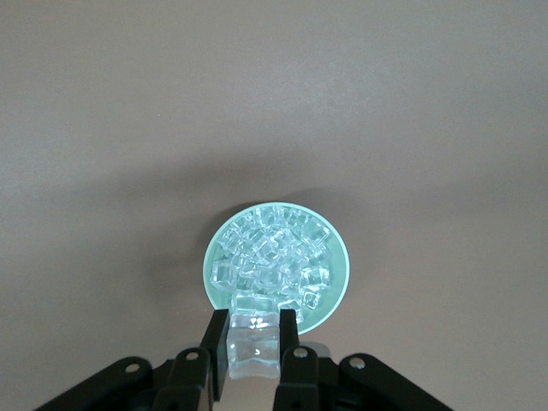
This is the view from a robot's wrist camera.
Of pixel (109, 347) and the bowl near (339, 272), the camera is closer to the bowl near (339, 272).
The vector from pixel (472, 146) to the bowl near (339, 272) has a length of 19.1 cm.
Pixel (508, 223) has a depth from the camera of 36.1 cm.
